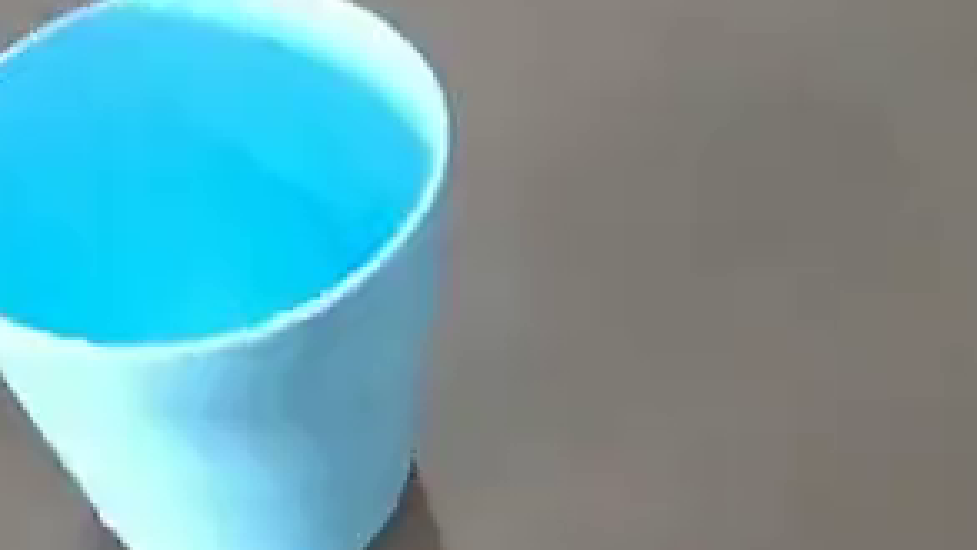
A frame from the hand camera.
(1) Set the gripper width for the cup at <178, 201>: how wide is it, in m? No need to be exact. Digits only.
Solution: 0.07
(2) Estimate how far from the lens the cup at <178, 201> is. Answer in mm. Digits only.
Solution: 230
